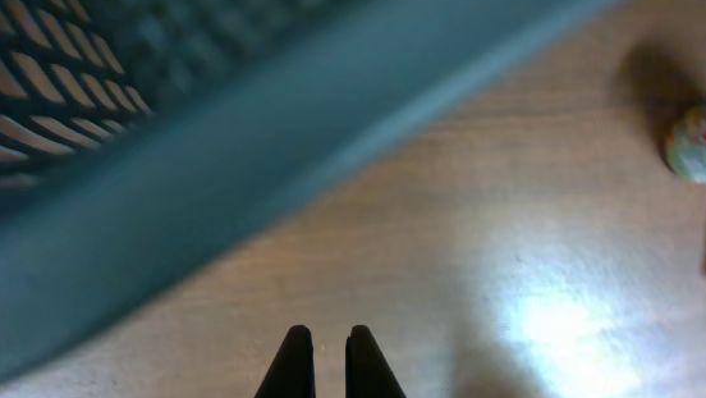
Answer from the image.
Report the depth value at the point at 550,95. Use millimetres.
The depth is 347 millimetres.
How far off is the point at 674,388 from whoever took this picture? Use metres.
0.384 metres from the camera.
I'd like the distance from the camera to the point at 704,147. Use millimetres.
I'd say 326 millimetres.
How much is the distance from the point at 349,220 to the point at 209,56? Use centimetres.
Close to 15.7 centimetres.
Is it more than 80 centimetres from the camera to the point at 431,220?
No.
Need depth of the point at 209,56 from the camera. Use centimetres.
Looks like 28.1 centimetres.
